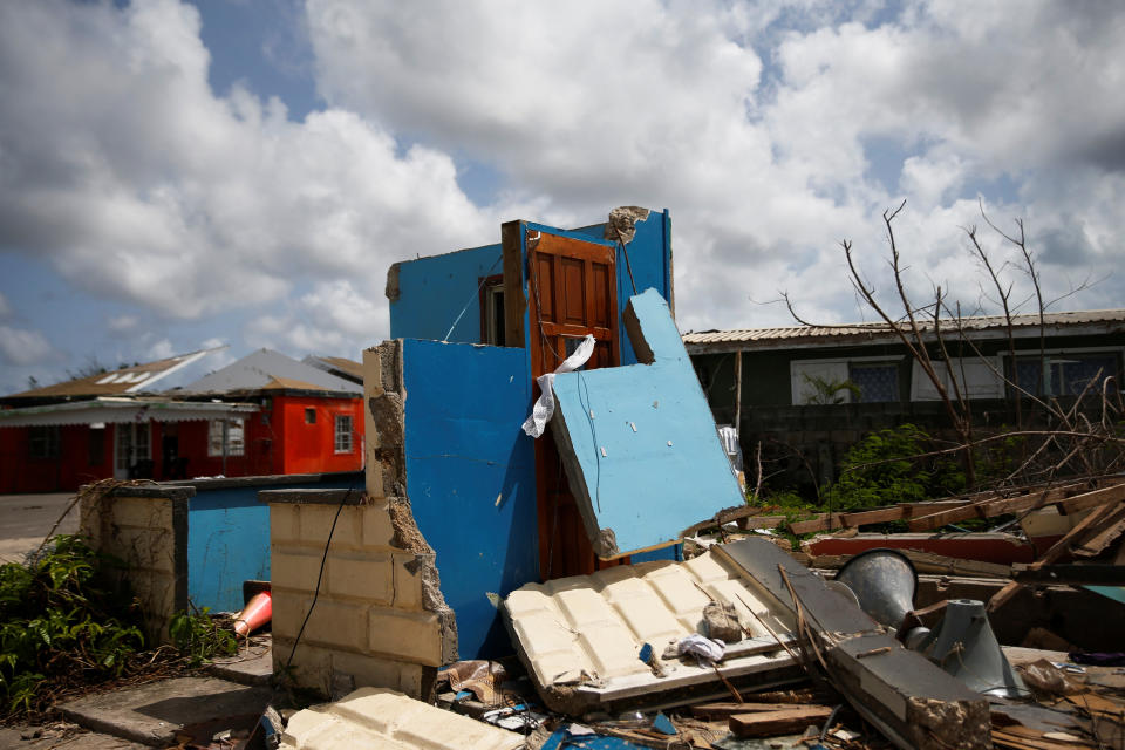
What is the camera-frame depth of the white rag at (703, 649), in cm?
425.0
